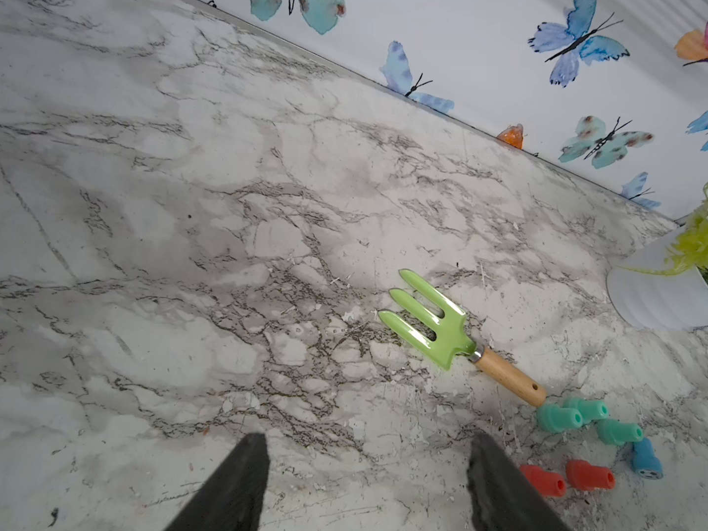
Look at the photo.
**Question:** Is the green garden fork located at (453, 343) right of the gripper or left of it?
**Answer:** That's right.

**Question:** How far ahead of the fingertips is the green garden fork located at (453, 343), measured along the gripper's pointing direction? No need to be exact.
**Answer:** Approx. 21 centimetres.

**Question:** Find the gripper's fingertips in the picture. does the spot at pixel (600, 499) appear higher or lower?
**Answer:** The spot at pixel (600, 499) is lower in the picture.

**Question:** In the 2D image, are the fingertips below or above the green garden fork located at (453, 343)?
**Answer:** In the 2D image, the fingertips are below the green garden fork located at (453, 343).

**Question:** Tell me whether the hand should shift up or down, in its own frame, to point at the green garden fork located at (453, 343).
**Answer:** Move down.

